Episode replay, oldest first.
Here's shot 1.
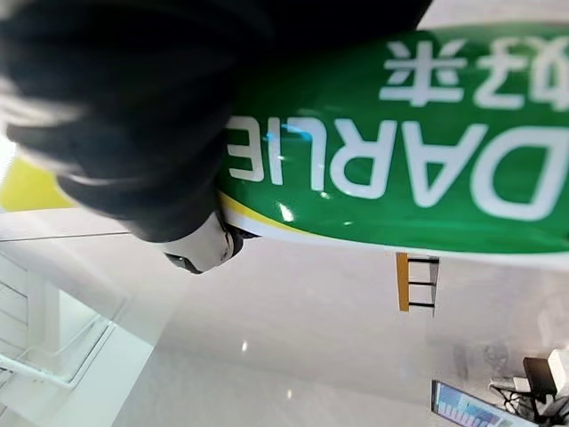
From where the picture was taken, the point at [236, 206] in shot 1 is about 9 centimeters away.
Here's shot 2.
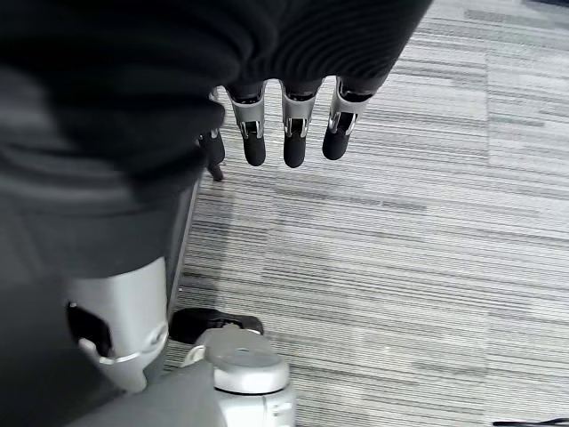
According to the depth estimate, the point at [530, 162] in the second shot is 59 centimeters from the camera.
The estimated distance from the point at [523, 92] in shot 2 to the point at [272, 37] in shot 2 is 83 centimeters.
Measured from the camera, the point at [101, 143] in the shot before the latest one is 6 centimeters away.
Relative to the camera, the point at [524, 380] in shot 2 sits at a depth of 52 centimeters.
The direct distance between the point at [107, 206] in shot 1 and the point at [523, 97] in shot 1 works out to 12 centimeters.
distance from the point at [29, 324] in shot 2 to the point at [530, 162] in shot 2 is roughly 83 centimeters
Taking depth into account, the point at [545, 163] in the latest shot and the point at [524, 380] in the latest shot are 44 centimeters apart.
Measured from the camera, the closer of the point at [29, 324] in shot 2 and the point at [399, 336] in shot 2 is the point at [29, 324] in shot 2.
